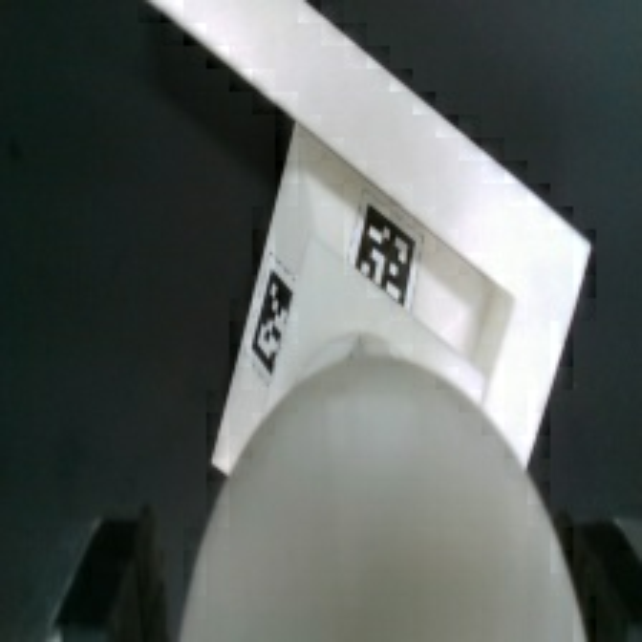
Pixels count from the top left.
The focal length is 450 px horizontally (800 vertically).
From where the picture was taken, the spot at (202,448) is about 0.197 metres away.
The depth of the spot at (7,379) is 0.195 metres.
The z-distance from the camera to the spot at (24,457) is 0.198 metres.
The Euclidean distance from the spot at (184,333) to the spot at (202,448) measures 0.029 metres.
